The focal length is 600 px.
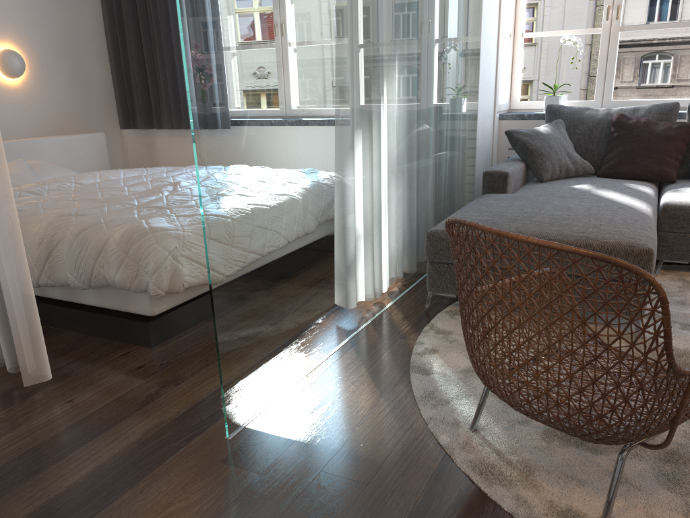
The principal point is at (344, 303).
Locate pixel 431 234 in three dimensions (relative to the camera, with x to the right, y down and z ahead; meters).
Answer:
(0.40, -0.32, 2.77)

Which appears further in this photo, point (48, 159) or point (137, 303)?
point (48, 159)

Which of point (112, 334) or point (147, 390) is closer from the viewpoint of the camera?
point (147, 390)

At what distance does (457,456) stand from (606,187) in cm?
239

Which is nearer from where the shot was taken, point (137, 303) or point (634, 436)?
point (634, 436)

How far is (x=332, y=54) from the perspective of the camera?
218 cm

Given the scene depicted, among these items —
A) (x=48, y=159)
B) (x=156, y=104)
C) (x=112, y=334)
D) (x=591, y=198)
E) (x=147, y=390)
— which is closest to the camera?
(x=147, y=390)

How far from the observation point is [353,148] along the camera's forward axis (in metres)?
2.42

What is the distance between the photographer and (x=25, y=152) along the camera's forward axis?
13.8 feet

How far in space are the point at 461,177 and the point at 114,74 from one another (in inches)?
126

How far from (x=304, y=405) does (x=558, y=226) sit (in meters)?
1.41

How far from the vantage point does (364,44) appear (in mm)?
2392

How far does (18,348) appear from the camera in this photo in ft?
6.97

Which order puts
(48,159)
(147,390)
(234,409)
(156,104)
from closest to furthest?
1. (234,409)
2. (147,390)
3. (48,159)
4. (156,104)

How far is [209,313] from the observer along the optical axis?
9.57ft

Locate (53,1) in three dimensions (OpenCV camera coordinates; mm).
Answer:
(-2301, -2383, 4705)

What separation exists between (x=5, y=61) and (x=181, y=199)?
8.39ft

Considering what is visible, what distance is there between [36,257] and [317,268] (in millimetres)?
1266

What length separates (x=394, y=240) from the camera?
2.96 m

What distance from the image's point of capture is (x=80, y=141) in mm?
4605

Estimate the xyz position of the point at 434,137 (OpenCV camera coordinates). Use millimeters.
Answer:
(497, -920, 3295)

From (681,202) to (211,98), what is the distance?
2.65 m

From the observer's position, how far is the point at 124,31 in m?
4.94
